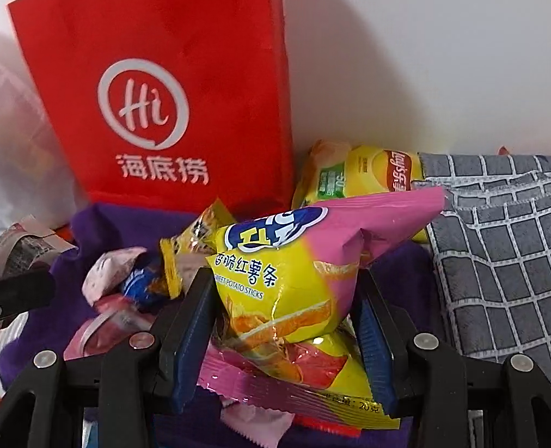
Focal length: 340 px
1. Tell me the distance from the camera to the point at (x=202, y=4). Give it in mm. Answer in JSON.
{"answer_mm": 170}
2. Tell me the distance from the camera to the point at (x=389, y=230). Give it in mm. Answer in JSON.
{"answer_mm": 98}
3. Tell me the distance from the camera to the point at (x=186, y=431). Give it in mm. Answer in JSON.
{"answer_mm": 208}
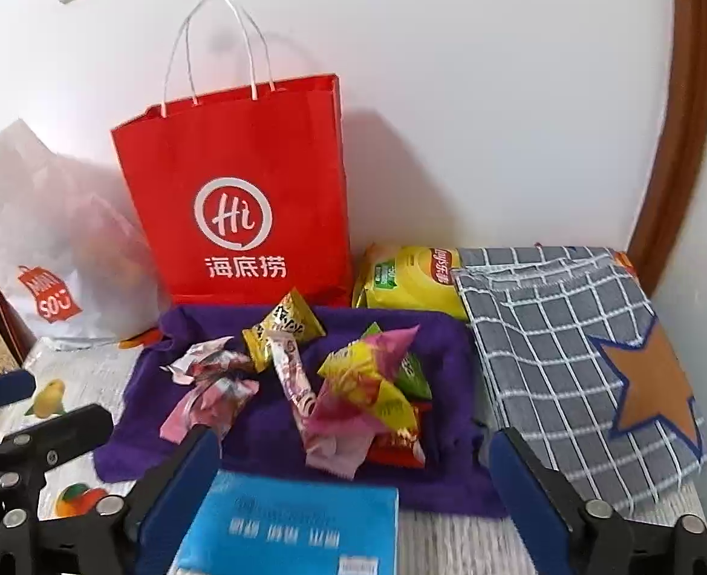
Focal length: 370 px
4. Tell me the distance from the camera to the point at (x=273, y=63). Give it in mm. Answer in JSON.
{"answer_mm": 371}
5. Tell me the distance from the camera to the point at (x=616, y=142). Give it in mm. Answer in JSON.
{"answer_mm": 401}
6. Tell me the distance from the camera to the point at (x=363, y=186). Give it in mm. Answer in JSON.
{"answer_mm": 468}
